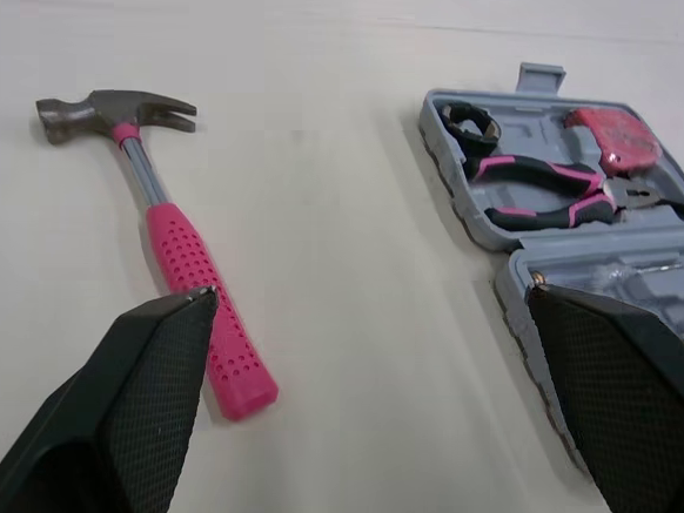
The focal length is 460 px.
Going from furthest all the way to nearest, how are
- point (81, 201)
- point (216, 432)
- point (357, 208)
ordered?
1. point (357, 208)
2. point (81, 201)
3. point (216, 432)

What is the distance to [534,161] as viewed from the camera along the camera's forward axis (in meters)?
0.289

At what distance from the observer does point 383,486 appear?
0.180m

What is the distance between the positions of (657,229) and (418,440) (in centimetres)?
22.1

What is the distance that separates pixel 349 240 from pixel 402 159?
74mm

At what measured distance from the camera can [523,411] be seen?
8.33 inches

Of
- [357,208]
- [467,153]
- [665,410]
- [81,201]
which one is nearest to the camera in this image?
[665,410]

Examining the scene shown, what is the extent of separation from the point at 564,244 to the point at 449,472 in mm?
144

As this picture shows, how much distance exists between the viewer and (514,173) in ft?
0.941

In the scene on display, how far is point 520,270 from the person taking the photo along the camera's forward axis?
0.234 m

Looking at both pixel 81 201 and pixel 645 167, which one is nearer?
pixel 81 201

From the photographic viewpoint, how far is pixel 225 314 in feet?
0.618

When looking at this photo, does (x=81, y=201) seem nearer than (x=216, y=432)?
No

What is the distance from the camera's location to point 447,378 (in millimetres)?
211

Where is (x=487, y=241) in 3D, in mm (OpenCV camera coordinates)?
(79, -8, 254)

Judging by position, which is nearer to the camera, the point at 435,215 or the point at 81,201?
the point at 81,201

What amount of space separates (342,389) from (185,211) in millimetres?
110

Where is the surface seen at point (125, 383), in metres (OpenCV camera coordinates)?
(-0.029, 0.017, 0.061)

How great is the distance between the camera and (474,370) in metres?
0.217

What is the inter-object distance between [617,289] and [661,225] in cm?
7.4

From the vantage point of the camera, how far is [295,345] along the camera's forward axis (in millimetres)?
201

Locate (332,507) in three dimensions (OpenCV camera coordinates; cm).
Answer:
(-0.4, 9.4, 17.0)

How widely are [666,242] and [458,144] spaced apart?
0.478ft
